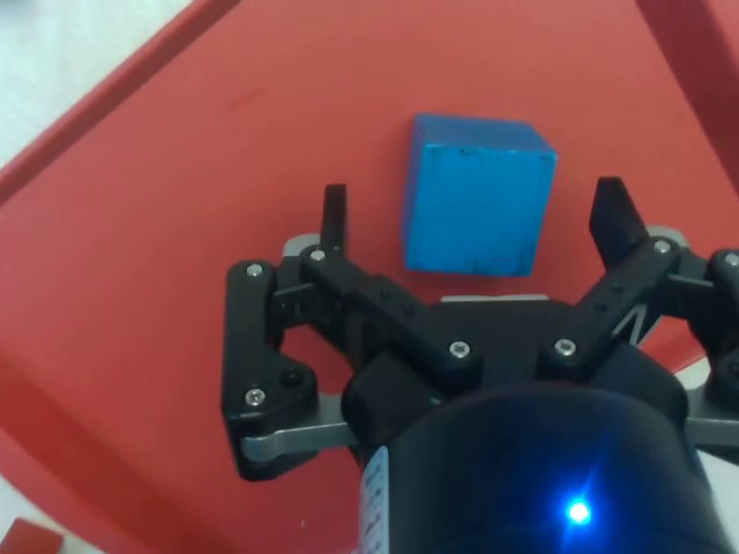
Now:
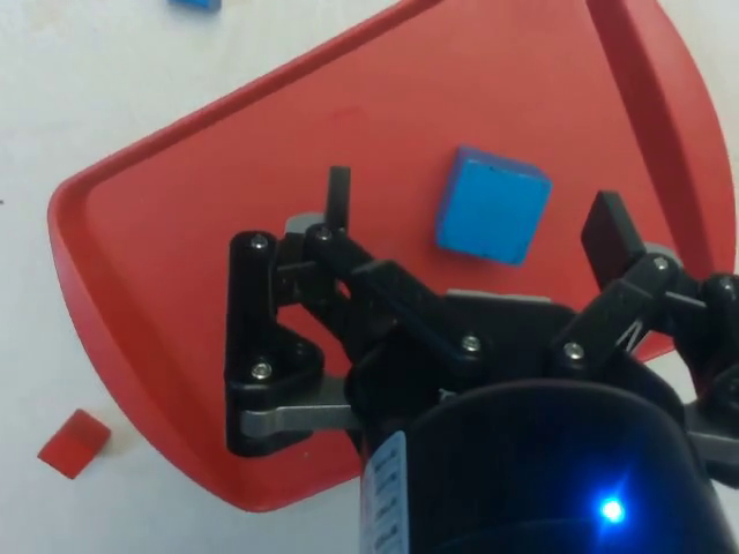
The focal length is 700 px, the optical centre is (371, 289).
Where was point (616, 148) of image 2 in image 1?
[637, 73]
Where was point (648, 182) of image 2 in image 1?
[690, 113]
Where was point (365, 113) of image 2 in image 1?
[275, 94]
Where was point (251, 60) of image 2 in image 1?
[98, 51]
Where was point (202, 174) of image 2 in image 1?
[78, 218]
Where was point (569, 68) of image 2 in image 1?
out of view
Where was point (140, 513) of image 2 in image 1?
out of view
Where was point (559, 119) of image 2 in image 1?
[550, 48]
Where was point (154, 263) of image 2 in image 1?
[51, 340]
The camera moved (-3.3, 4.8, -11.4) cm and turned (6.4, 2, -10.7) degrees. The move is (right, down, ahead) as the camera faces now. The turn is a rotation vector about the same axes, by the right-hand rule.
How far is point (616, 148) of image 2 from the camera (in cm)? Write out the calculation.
Match in image 1: (637, 73)
Lens distortion: small
Corrected for the turn = (637, 73) rotated by (-6.4, -2, 10.7) degrees = (631, 206)
Parallax in y = 206 - 148 = 58 px
Pixels from centre = 206 - 289 = -83 px
Depth = (focal length × move down - pixels from centre × move ahead) / parallax = (700 × 4.8 - (-83) × (-11.4)) / 58 = (3360 - 946.2) / 58 = 2413.8 / 58 = 41.6 cm
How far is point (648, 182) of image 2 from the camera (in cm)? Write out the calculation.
Match in image 1: (690, 113)
Lens distortion: small
Corrected for the turn = (690, 113) rotated by (-6.4, -2, 10.7) degrees = (675, 253)
Parallax in y = 253 - 182 = 71 px
Pixels from centre = 253 - 289 = -36 px
Depth = (focal length × move down - pixels from centre × move ahead) / parallax = (700 × 4.8 - (-36) × (-11.4)) / 71 = (3360 - 410.4) / 71 = 2949.6 / 71 = 41.5 cm
